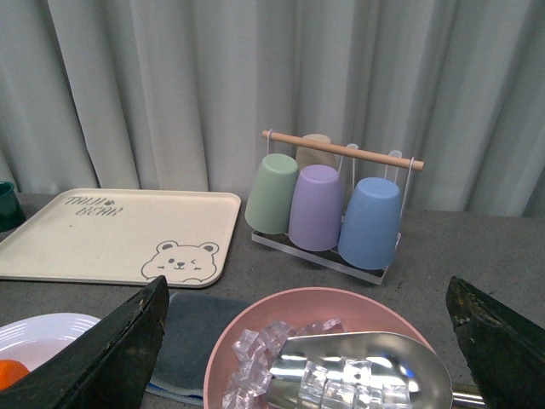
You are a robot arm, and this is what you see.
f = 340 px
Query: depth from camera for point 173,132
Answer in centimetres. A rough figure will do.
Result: Approx. 63 cm.
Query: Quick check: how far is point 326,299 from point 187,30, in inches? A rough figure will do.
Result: Approx. 19 in.
